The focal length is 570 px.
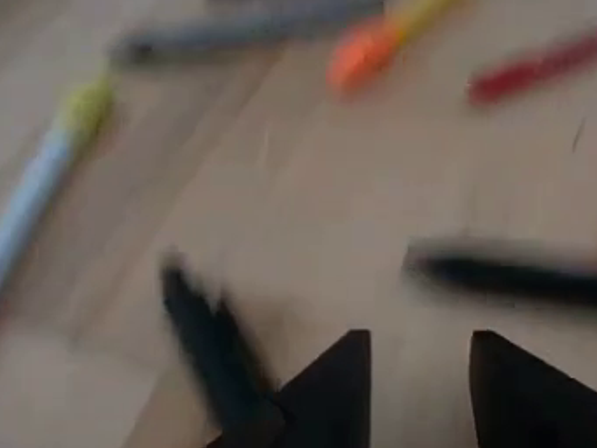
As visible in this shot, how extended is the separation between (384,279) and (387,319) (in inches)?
0.41

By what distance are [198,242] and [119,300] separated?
0.073 ft

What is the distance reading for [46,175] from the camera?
6.13 inches

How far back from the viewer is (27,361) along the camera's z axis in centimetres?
13.0

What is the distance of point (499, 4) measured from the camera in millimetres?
186

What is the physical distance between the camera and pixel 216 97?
17.4cm

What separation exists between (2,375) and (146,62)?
0.103 meters

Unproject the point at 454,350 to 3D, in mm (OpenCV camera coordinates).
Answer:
(33, 27, 116)

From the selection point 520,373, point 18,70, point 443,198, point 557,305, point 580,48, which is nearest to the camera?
point 520,373

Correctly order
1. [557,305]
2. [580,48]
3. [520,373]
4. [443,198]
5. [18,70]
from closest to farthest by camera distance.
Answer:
[520,373] → [557,305] → [443,198] → [580,48] → [18,70]

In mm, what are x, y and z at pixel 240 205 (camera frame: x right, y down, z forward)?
(-14, -4, 149)

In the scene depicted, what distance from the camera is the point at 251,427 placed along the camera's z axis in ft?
0.221

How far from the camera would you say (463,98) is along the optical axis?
0.161 metres

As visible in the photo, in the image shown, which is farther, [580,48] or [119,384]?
[580,48]

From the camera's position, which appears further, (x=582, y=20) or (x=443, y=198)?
(x=582, y=20)

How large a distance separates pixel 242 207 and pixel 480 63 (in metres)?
0.085

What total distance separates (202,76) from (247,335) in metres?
0.090

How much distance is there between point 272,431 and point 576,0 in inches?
7.08

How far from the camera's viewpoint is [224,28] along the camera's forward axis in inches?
7.28

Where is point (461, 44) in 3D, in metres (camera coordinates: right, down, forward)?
(0.051, -0.056, 0.176)

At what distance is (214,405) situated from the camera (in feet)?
0.374

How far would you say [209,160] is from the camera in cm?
15.9

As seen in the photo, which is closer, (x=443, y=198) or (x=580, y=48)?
(x=443, y=198)
